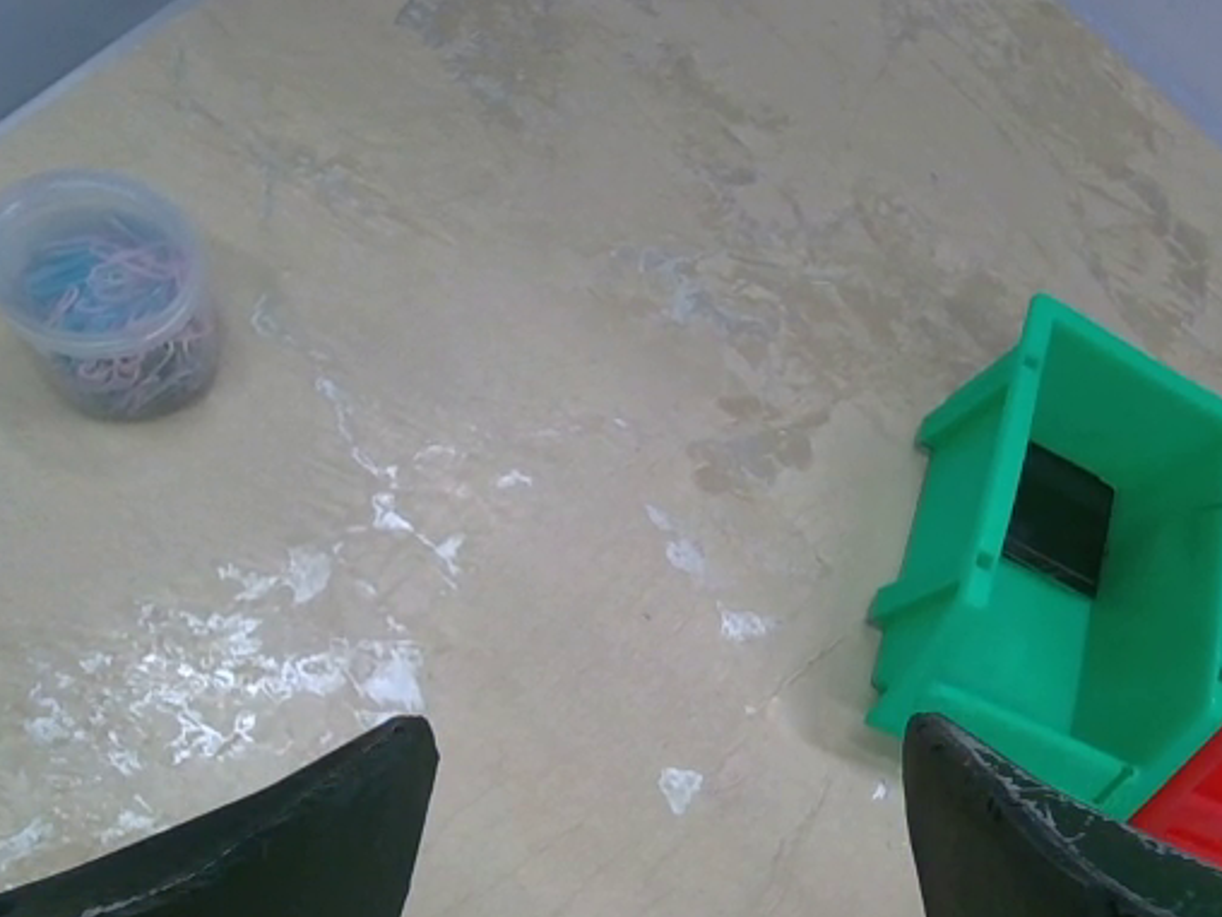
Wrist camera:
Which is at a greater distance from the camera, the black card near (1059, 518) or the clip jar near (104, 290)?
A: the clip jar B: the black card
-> B: the black card
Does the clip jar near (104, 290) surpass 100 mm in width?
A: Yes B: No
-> B: No
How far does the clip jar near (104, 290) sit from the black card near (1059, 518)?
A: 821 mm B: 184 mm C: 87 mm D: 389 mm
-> D: 389 mm
